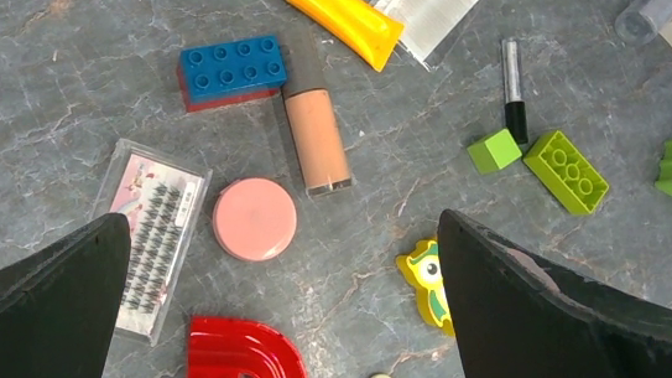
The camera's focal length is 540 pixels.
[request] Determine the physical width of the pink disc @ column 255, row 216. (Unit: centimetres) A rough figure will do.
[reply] 6 cm.
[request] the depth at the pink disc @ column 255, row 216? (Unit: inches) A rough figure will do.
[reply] 14 in.
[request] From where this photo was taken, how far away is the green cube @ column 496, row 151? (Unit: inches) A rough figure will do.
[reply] 16 in.
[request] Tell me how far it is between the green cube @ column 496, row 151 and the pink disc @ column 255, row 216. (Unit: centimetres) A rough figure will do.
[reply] 19 cm.
